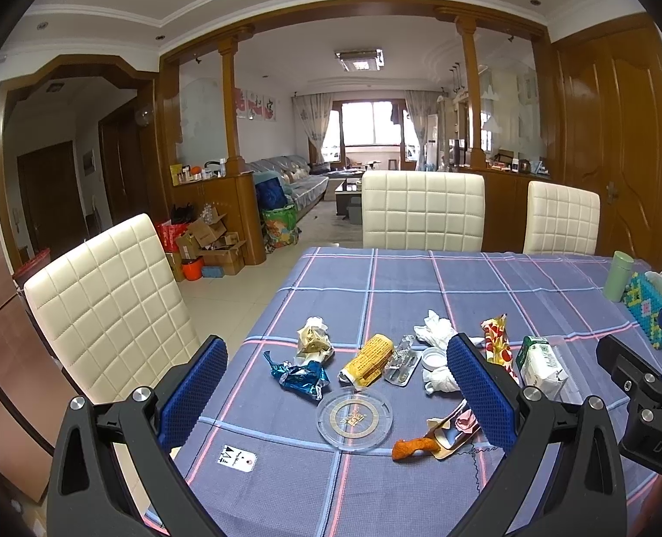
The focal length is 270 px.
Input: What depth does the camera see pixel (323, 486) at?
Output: 0.20 meters
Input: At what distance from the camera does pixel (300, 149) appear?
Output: 5.36 meters
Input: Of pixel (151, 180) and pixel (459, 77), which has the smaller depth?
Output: Pixel (151, 180)
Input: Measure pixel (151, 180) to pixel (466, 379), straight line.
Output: 2.97 meters
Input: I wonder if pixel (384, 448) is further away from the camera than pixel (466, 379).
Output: Yes
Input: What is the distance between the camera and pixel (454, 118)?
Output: 3.89 meters
